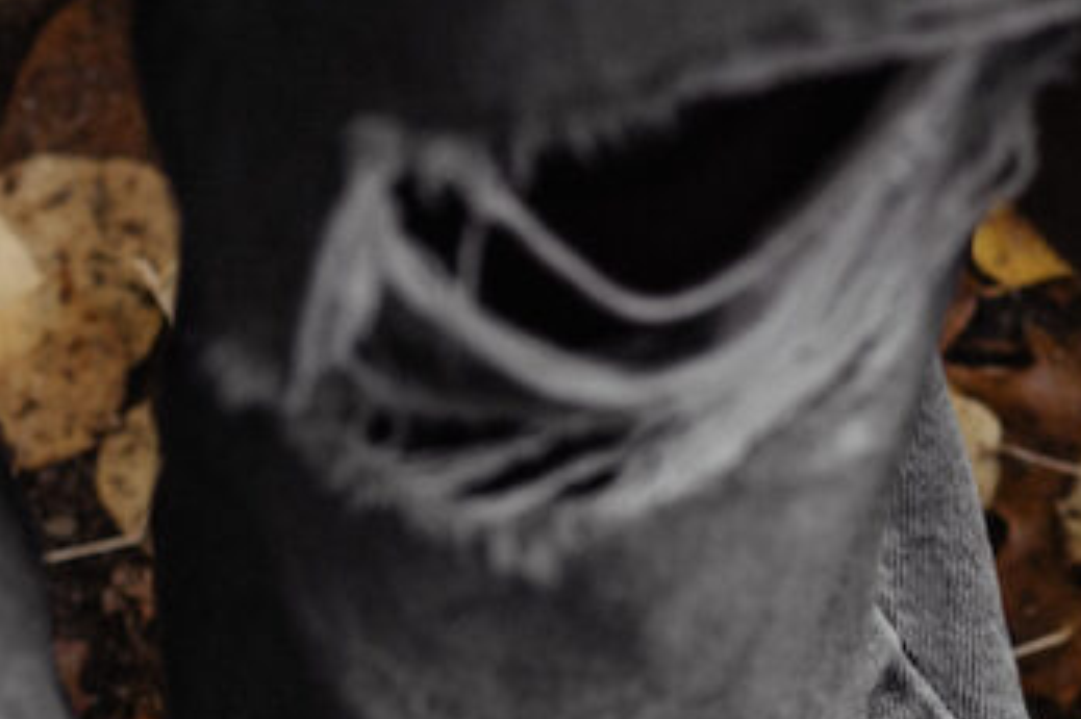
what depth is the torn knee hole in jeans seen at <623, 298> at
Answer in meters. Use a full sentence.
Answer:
The torn knee hole in jeans seen at <623, 298> has a depth from the camera of 0.580 m.
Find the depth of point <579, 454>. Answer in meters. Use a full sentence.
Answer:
From where the picture was taken, point <579, 454> is about 0.599 m away.
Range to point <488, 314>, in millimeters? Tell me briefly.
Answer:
Point <488, 314> appears at a camera distance of 581 mm.
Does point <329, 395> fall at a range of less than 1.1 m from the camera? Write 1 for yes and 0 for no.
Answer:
1
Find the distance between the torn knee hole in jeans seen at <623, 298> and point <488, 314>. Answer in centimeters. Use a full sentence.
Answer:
A string stretched from the torn knee hole in jeans seen at <623, 298> to point <488, 314> would measure 1.8 cm.
